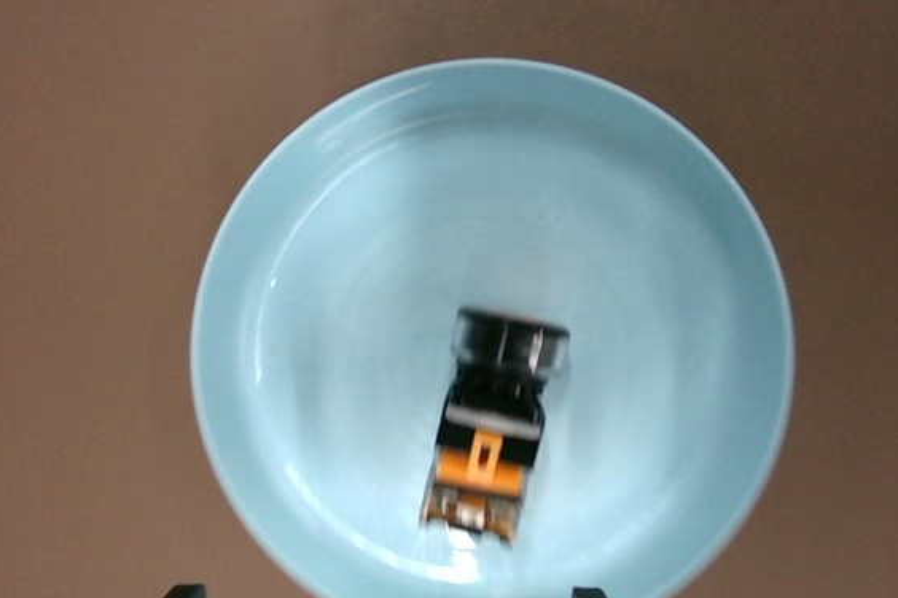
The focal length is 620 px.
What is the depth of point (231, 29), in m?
0.20
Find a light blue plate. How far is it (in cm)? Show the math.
Location: (314, 239)
Edges: (191, 355), (792, 355)
Span in pixels = 792 - 191 = 601 px
Real span ~ 18.6 cm
Distance = focal length * real span / span in pixels = 620 * 18.6 / 601 = 19.2 cm
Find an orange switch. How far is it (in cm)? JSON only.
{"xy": [491, 439], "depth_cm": 18.0}
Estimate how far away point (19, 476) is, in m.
0.24
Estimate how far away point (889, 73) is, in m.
0.18
